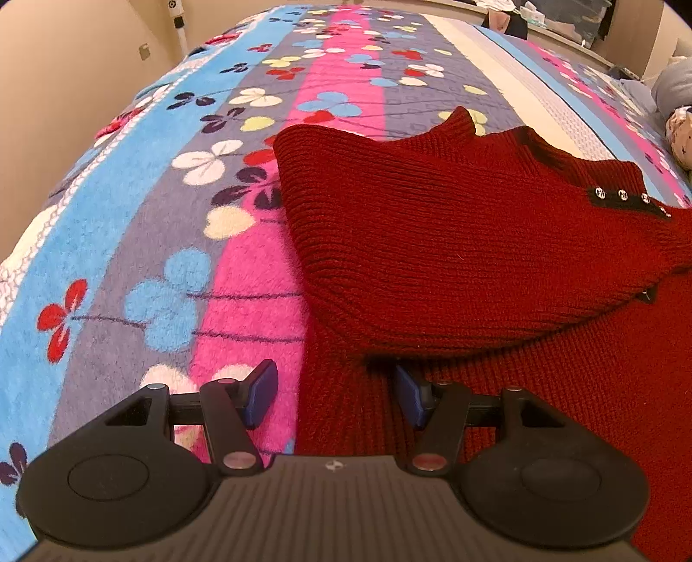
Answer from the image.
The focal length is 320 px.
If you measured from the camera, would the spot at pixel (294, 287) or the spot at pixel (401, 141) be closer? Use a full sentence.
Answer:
For the spot at pixel (294, 287) versus the spot at pixel (401, 141), closer to the camera is the spot at pixel (294, 287).
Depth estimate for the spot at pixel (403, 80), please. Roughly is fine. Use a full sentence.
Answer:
The spot at pixel (403, 80) has a depth from the camera of 40cm.
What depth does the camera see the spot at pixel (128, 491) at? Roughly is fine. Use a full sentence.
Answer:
Measured from the camera, the spot at pixel (128, 491) is 4cm away.
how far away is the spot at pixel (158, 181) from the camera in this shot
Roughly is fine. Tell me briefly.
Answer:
The depth of the spot at pixel (158, 181) is 26cm.
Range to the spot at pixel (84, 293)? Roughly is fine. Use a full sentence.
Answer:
The z-distance from the camera to the spot at pixel (84, 293) is 19cm.
